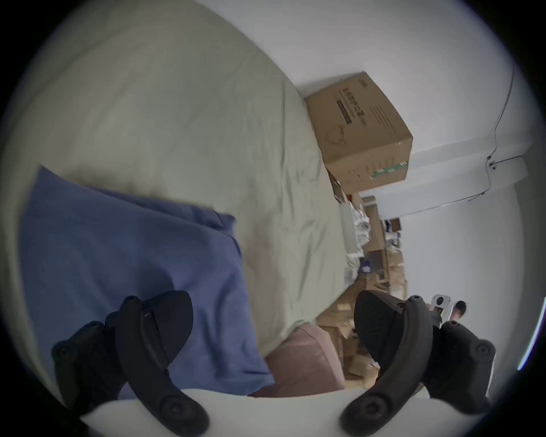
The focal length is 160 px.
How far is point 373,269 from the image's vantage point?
2160 millimetres

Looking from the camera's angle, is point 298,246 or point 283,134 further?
point 283,134

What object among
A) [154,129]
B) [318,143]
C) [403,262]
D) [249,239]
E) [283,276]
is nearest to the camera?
[154,129]

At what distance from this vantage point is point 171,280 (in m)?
0.12

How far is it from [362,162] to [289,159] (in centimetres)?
56.0

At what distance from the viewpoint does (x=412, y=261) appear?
2.11m

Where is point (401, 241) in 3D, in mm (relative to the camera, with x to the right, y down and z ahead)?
(2291, 402, 2301)

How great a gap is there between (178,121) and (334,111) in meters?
0.94

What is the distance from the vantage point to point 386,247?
2102mm

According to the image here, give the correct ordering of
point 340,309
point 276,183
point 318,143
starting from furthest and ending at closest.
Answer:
point 340,309 → point 318,143 → point 276,183

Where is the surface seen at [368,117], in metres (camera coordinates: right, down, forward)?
(0.507, -0.546, 0.654)

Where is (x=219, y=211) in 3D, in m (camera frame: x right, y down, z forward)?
(-0.068, -0.010, 0.198)

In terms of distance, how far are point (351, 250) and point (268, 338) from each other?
671mm

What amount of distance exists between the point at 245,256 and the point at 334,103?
3.406ft

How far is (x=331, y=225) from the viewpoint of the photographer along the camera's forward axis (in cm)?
61.7

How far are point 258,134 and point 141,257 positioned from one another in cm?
30.6

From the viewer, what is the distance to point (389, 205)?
2466 mm

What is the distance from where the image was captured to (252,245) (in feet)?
0.77

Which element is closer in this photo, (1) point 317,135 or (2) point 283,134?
(2) point 283,134

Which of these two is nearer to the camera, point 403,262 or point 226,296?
point 226,296

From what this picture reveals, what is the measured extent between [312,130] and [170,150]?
81.2 centimetres

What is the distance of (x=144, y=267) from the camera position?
0.344ft

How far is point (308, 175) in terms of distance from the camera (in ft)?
1.66
